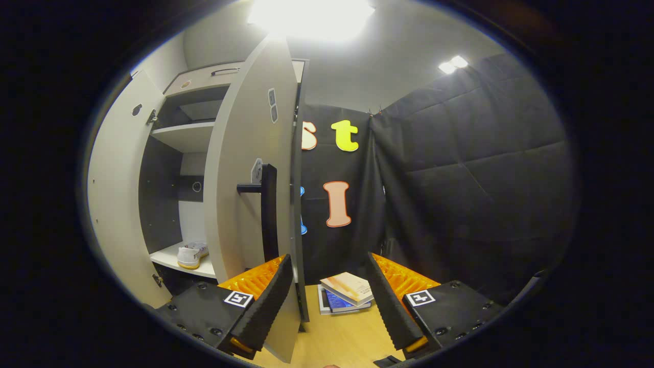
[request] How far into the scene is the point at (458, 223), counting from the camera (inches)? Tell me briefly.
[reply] Looking through the camera, the point at (458, 223) is about 22.3 inches away.
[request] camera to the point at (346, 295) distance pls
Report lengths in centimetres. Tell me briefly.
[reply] In this image, the depth of the point at (346, 295) is roughly 59.3 centimetres.
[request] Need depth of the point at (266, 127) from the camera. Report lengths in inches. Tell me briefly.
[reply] The point at (266, 127) has a depth from the camera of 8.6 inches.
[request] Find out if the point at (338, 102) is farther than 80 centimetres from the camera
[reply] Yes.
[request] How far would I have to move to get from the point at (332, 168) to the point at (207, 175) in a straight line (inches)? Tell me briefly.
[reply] From the point at (332, 168) to the point at (207, 175) it is 39.1 inches.
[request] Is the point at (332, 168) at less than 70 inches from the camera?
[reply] Yes.
